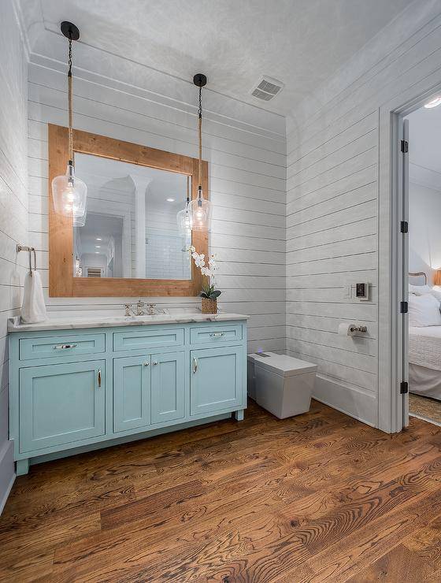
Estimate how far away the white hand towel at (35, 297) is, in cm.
185.5
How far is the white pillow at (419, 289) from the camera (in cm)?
390.0
